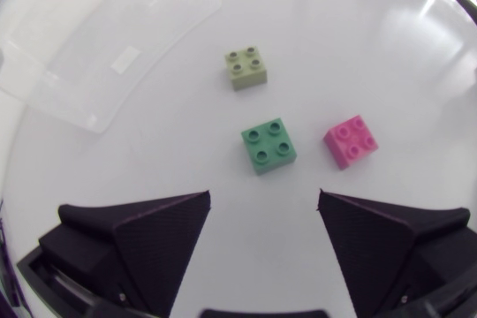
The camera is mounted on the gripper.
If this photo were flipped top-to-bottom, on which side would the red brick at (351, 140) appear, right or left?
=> right
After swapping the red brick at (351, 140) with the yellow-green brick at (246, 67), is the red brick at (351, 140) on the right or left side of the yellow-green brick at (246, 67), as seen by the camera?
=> left
